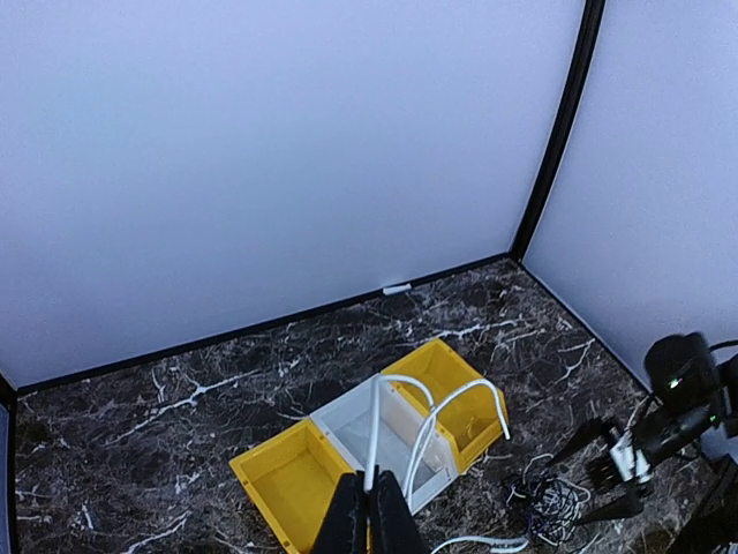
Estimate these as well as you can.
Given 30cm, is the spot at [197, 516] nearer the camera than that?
nope

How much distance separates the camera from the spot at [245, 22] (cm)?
about 39.6cm

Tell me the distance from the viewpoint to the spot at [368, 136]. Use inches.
about 23.1in

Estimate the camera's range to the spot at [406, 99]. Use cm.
about 57.2cm

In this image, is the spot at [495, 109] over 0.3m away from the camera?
yep

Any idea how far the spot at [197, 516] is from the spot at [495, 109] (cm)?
about 81.9cm

